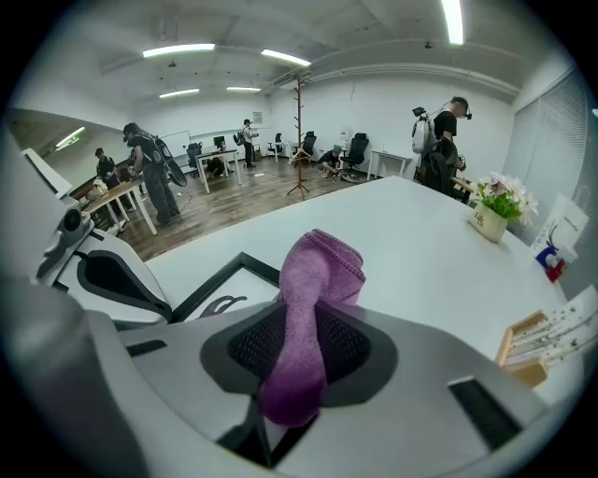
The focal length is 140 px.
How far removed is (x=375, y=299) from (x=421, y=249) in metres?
0.151

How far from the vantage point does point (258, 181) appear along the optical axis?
318.5 centimetres

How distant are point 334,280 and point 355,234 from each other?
137mm

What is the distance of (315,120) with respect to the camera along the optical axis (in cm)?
412.9

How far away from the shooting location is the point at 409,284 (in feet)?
0.496

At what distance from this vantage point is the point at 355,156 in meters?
3.457

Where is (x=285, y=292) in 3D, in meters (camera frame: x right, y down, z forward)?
(-0.012, 0.047, 0.109)

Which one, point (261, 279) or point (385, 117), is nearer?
point (261, 279)

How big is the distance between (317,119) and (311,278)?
18.556ft

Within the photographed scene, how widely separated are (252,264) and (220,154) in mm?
3092

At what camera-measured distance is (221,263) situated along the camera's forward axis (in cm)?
17.4

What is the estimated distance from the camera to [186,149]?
3953mm

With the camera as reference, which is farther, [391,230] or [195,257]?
[391,230]

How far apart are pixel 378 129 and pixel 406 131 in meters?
0.741

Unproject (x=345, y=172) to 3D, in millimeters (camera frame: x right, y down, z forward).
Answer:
(1192, -1697, 3524)

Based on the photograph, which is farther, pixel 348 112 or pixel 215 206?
pixel 348 112

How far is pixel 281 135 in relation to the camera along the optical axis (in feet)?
17.408

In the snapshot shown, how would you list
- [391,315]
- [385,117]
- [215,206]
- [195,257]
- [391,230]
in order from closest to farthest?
[391,315] → [195,257] → [391,230] → [215,206] → [385,117]

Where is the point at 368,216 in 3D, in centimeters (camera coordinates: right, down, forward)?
(14.7, -4.1, 28.8)

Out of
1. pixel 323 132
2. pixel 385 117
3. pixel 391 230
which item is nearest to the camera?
pixel 391 230

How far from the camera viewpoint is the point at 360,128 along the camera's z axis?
318.9cm

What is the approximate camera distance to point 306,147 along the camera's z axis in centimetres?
430.4

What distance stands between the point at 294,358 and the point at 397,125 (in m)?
4.214
